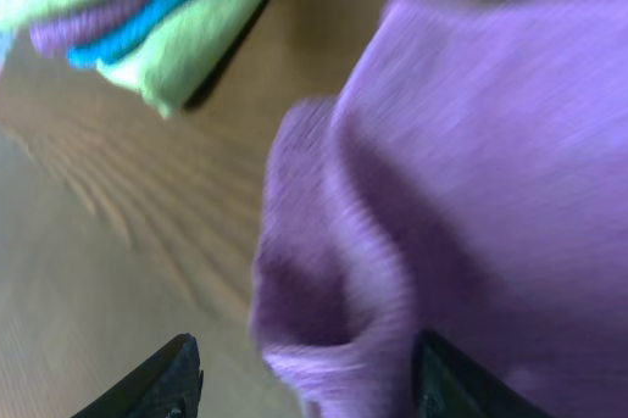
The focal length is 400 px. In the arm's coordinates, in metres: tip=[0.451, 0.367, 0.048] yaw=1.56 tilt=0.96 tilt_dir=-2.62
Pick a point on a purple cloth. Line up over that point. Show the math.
Purple cloth: pixel (64, 32)
Going straight down, the gripper lands at: (389, 363)
Offset right in the picture ≈ -0.149 m
Offset up in the picture ≈ 0.173 m
Picture right, in the arm's axes = (cos(yaw), sin(yaw)) = (cos(1.56), sin(1.56)) = (0.011, 1.000)
Picture up, in the arm's axes = (-sin(yaw), cos(yaw)) = (-1.000, 0.011)
Move = offset right × picture right + offset up × picture up = -0.149 × (0.011, 1.000) + 0.173 × (-1.000, 0.011) = (-0.175, -0.147) m
New position = tip + move = (0.451, 0.367) + (-0.175, -0.147) = (0.276, 0.220) m
Distance to move = √((-0.175)² + (-0.147)²) = 0.229 m
Lined up already (within 0.02 m)? 0.229 ≥ 0.02, so no
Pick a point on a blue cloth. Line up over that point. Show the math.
Blue cloth: pixel (110, 49)
Going straight down, the gripper lands at: (389, 363)
Offset right in the picture ≈ -0.147 m
Offset up in the picture ≈ 0.178 m
Picture right, in the arm's axes = (cos(yaw), sin(yaw)) = (cos(1.56), sin(1.56)) = (0.011, 1.000)
Picture up, in the arm's axes = (-sin(yaw), cos(yaw)) = (-1.000, 0.011)
Move = offset right × picture right + offset up × picture up = -0.147 × (0.011, 1.000) + 0.178 × (-1.000, 0.011) = (-0.180, -0.145) m
New position = tip + move = (0.451, 0.367) + (-0.180, -0.145) = (0.271, 0.222) m
Distance to move = √((-0.180)² + (-0.145)²) = 0.231 m
Lined up already (within 0.02 m)? 0.231 ≥ 0.02, so no
